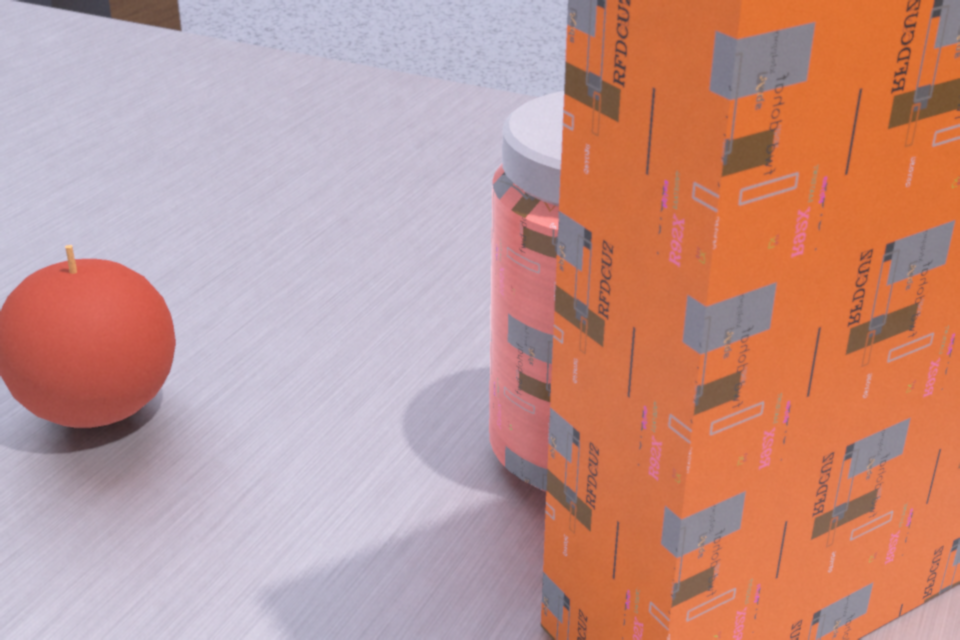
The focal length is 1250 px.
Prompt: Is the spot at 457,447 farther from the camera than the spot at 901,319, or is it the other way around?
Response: Of the spot at 457,447 and the spot at 901,319, the camera is farther from the spot at 457,447.

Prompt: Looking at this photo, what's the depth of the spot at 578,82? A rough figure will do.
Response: From the lens, the spot at 578,82 is about 282 millimetres away.

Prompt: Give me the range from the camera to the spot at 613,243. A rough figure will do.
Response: The spot at 613,243 has a depth from the camera of 288 millimetres.

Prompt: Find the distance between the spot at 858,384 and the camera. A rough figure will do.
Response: The camera is separated from the spot at 858,384 by 310 millimetres.

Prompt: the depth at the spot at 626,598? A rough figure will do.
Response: From the look of it, the spot at 626,598 is 327 millimetres from the camera.

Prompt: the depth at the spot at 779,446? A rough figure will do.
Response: Seen from the camera, the spot at 779,446 lies at a depth of 304 millimetres.

